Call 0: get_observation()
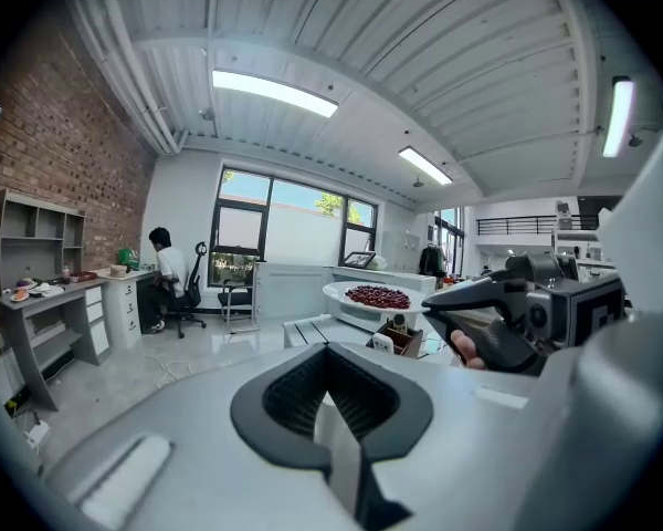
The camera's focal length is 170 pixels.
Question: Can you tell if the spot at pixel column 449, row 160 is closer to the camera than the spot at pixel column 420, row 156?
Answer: no

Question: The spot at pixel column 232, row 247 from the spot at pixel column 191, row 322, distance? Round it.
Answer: 5 feet

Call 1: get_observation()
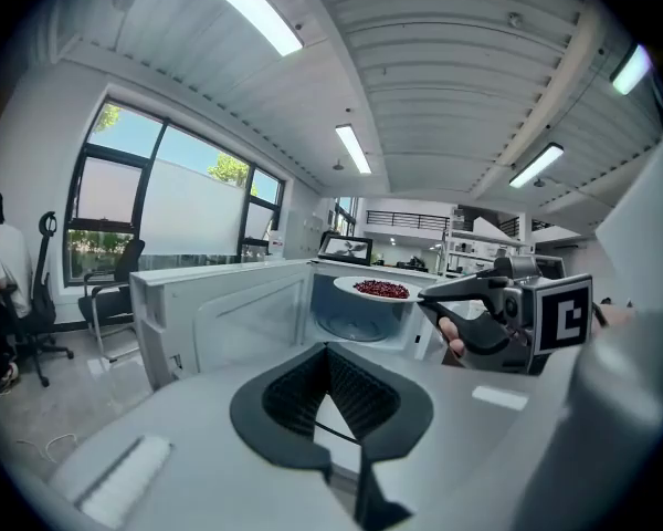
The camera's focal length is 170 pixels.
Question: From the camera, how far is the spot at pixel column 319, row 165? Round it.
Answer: 11 feet

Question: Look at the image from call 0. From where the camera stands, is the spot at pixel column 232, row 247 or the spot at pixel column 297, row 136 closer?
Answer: the spot at pixel column 297, row 136

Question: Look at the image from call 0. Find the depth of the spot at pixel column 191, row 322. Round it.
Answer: 6 feet

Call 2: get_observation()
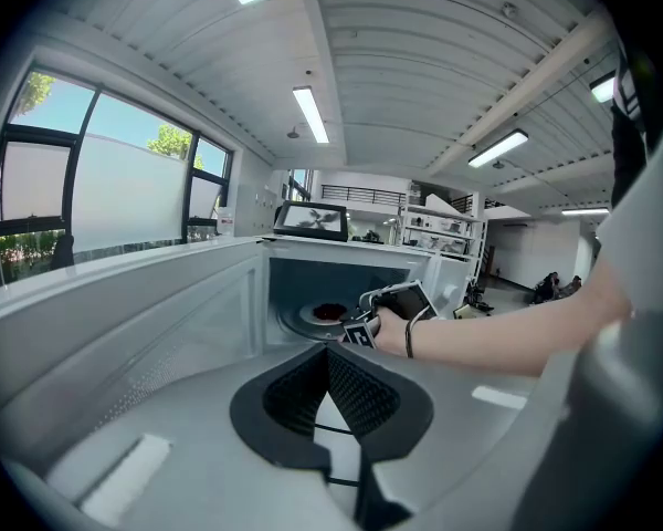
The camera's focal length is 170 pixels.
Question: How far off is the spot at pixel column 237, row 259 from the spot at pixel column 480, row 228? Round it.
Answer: 14 feet

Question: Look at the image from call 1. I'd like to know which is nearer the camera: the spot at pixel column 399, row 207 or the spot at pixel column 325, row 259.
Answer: the spot at pixel column 325, row 259

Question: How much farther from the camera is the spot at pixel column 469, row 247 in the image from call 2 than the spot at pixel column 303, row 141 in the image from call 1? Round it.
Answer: 2 feet

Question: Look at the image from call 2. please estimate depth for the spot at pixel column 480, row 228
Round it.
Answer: 9 feet

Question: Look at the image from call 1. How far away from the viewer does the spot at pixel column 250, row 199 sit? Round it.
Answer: 9 feet

